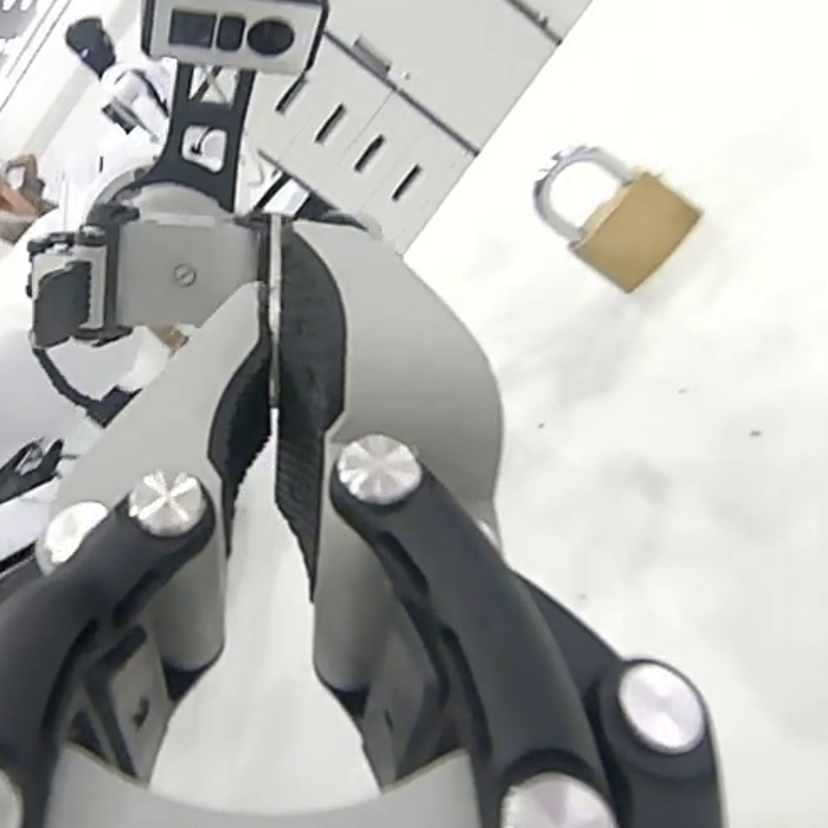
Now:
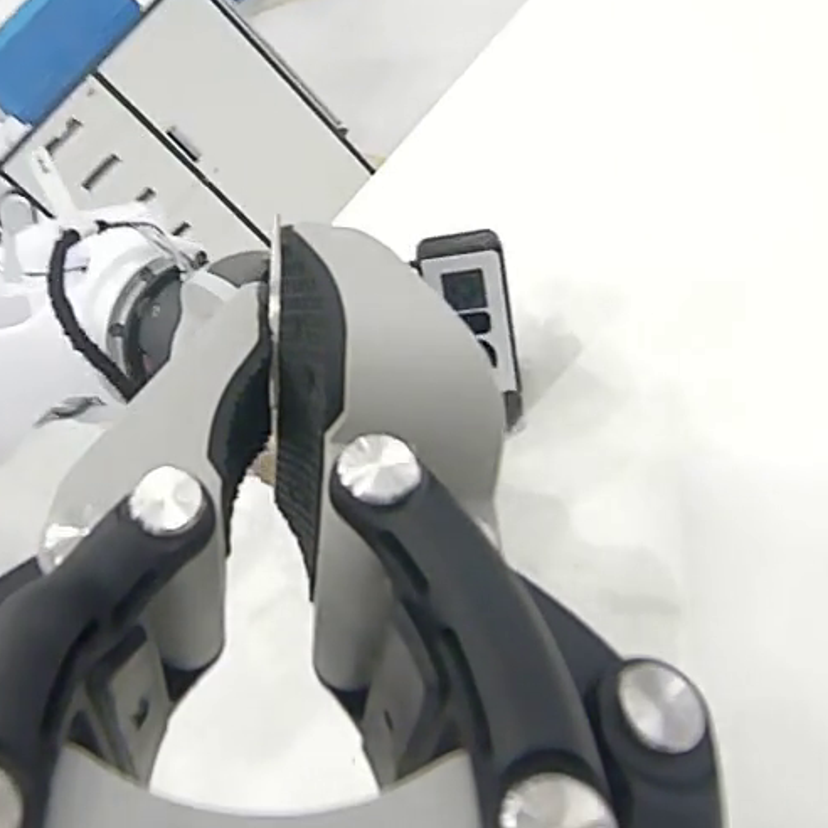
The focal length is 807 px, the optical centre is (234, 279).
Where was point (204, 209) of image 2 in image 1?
[398, 120]
